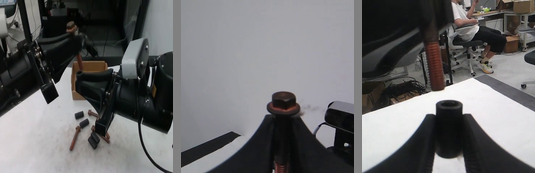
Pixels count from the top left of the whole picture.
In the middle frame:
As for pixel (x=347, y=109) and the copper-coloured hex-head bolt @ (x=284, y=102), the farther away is pixel (x=347, y=109).
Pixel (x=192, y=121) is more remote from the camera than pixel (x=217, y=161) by 32.7 centimeters.
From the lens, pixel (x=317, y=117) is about 67.5 centimeters away.
